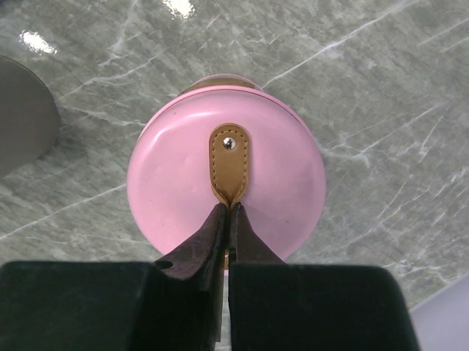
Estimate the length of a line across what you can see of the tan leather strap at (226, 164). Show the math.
Actual span ~ 1.8 cm
Endpoints: (210, 164), (248, 166)
Span in pixels = sqrt((248 - 210)**2 + (166 - 164)**2) = 38 px
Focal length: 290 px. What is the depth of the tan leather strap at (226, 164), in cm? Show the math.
Distance from the camera = focal length * actual span / span in pixels = 290 * 1.8 / 38 = 13.7 cm
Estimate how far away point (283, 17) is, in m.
0.262
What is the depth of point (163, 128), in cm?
13.5
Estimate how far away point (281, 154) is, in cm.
13.9
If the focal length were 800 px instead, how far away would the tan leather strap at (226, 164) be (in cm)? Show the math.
Distance from the camera = focal length * actual span / span in pixels = 800 * 1.8 / 38 = 37.9 cm
